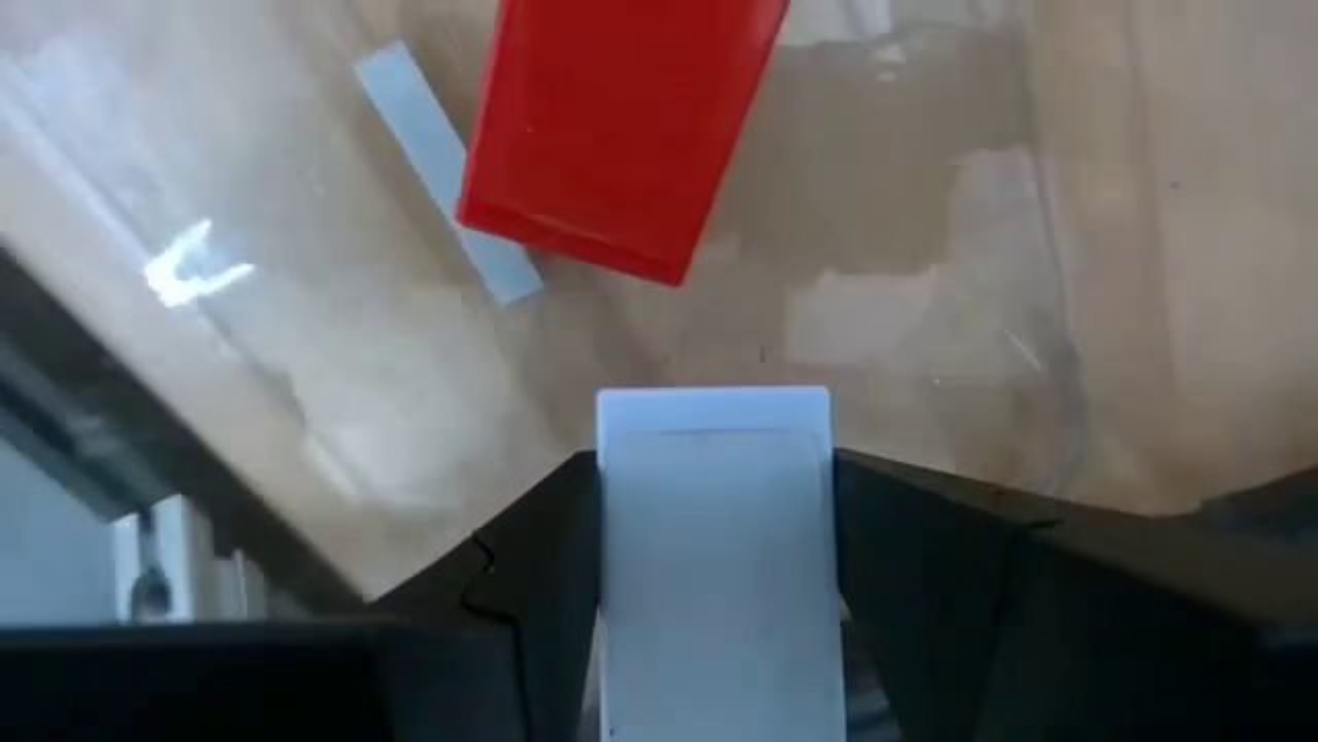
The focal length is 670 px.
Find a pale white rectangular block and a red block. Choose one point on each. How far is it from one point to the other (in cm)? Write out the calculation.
Pale white rectangular block: pixel (717, 541), depth ≈ 9.6 cm
Red block: pixel (614, 126), depth ≈ 9.1 cm
Difference in the image plane ≈ 5.9 cm
Depth difference = 9.6 - 9.1 = 0.5 cm
Distance = √(difference in the image plane² + depth difference²) = √(5.9² + 0.5²) = 5.9 cm
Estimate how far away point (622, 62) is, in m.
0.087
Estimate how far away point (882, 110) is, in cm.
10.7
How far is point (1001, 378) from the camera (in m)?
0.132
